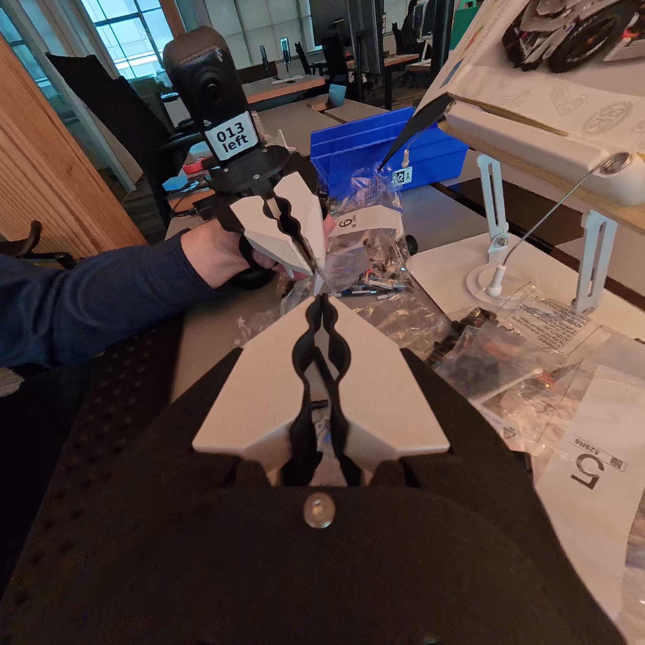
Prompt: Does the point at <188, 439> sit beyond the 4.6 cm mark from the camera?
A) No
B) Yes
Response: B)

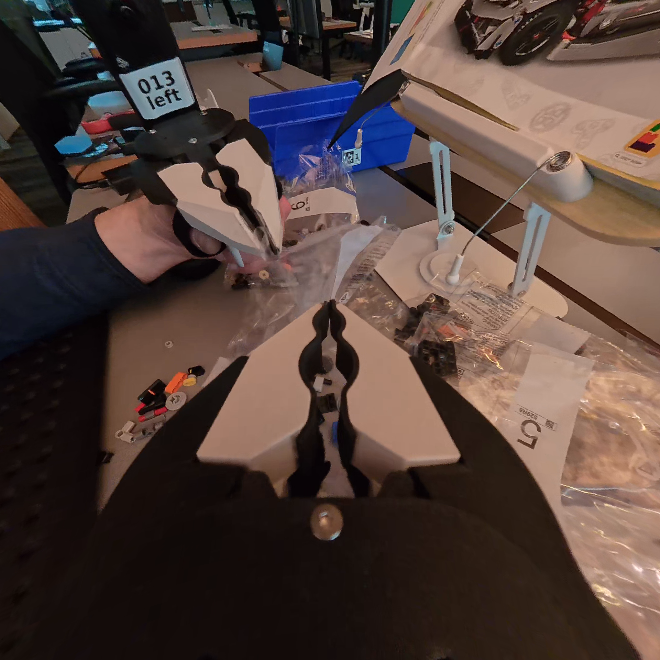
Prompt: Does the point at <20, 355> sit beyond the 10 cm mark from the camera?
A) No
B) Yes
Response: B)

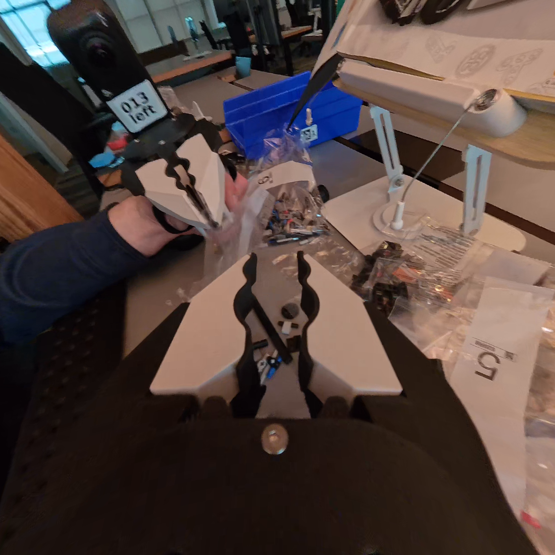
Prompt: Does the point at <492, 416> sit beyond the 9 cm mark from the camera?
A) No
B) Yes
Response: B)

